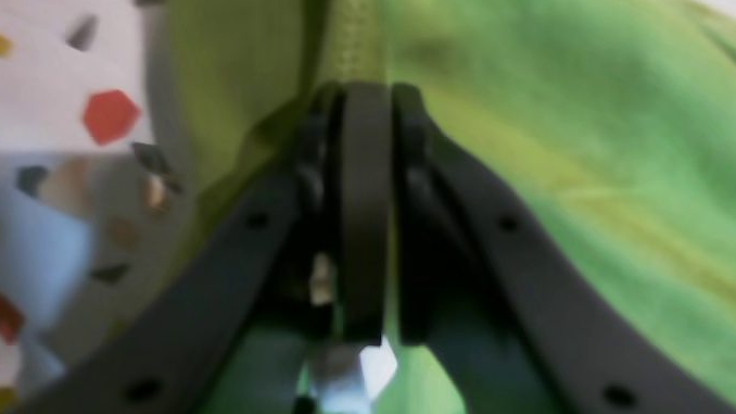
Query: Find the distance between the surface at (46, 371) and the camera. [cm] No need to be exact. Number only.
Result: 16
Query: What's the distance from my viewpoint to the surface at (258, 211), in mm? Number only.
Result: 88
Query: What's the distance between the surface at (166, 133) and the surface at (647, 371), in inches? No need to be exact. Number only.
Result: 5
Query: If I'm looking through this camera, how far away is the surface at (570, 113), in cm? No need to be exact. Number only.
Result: 15
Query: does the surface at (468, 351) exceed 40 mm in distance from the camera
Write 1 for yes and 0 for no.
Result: 1
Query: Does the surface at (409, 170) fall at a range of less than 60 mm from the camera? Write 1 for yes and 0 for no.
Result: 0
